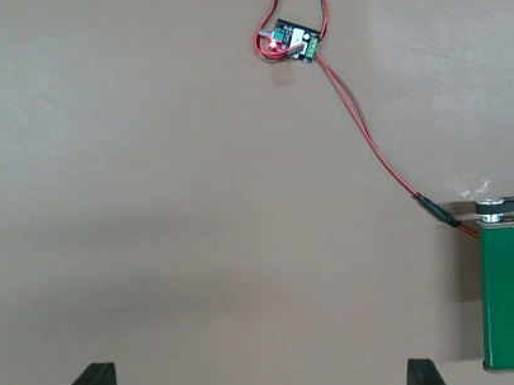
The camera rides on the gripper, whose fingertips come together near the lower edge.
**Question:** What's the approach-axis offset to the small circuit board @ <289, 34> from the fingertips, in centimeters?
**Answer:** 38.0

